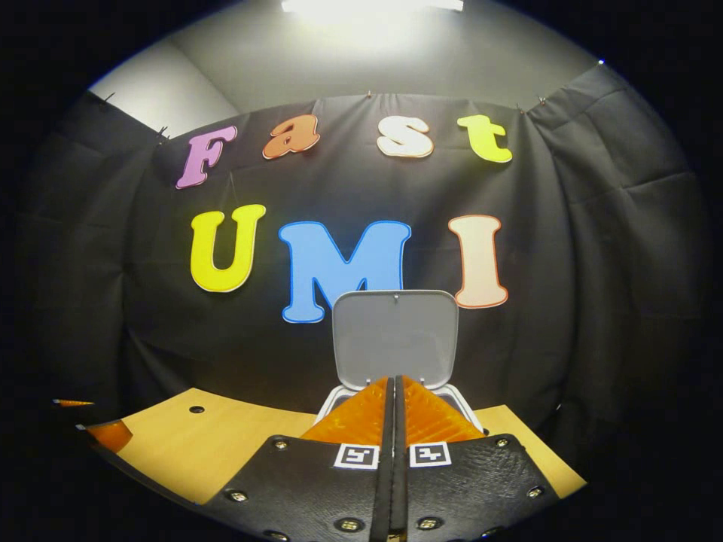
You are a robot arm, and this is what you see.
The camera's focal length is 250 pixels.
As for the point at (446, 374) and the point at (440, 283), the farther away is the point at (440, 283).
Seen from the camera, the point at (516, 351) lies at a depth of 583 mm.
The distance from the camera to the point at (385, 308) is 349 mm.
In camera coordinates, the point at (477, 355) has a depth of 594 mm.
